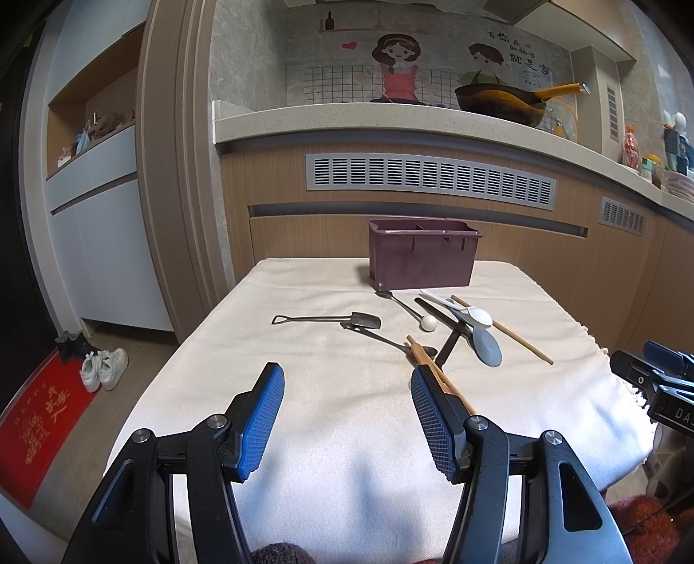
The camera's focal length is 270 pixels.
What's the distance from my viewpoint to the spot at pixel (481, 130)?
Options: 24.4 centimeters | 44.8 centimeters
44.8 centimeters
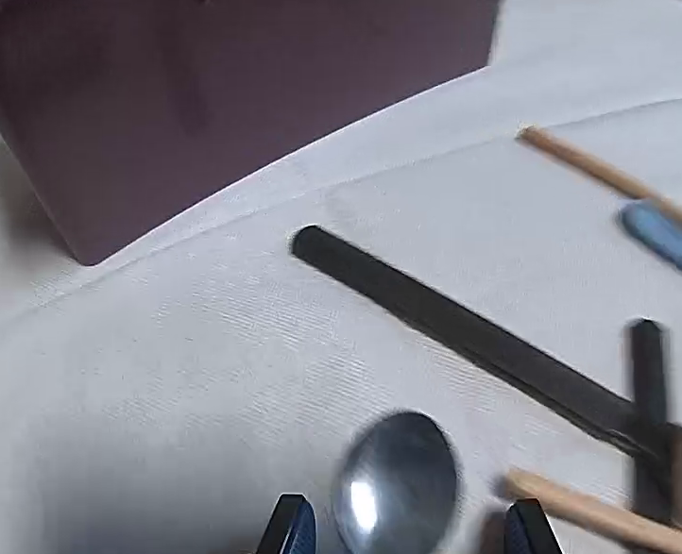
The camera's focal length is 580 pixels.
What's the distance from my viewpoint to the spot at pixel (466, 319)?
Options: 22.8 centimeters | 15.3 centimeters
15.3 centimeters
